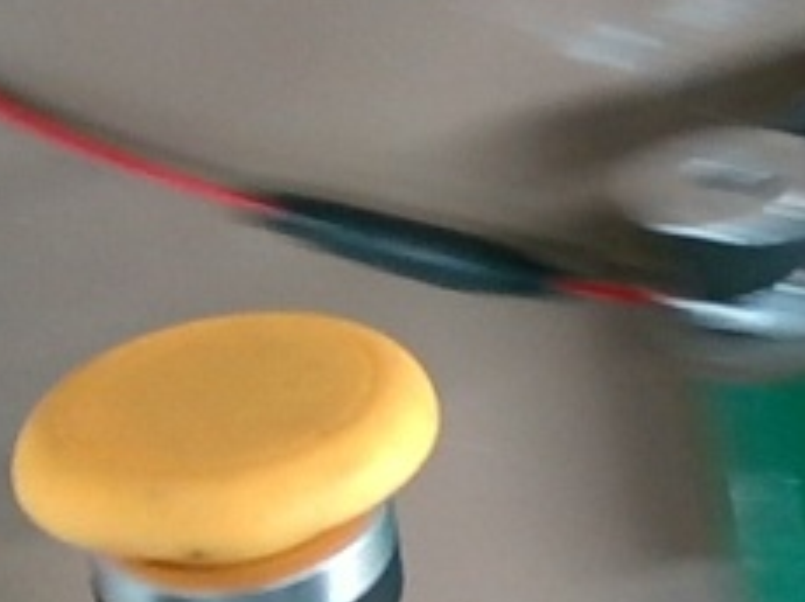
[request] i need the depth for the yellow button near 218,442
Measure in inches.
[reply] Roughly 4.7 in.
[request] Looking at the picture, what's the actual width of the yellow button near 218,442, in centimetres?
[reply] Around 3.8 cm, I'd say.
